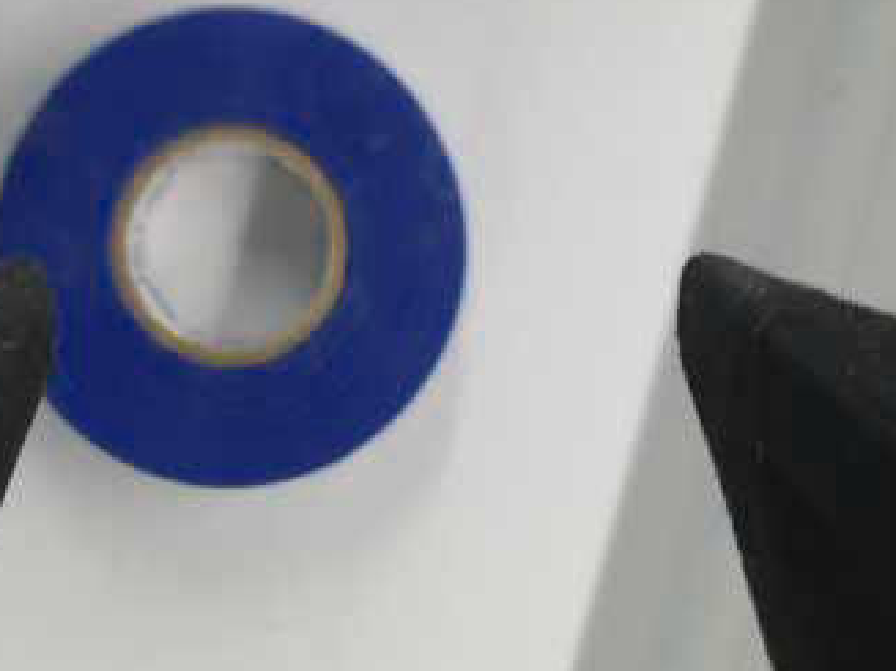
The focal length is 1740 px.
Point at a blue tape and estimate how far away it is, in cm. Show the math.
Pixel: (179, 420)
Edges: (152, 22), (320, 466)
Apparent size = sqrt((320 - 152)^2 + (466 - 22)^2) = 475 px
Real size: about 7.5 cm
Depth = focal length * real size / apparent size = 1740 * 7.5 / 475 = 27.5 cm
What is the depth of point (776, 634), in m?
0.138
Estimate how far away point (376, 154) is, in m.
0.276
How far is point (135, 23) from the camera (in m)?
0.301
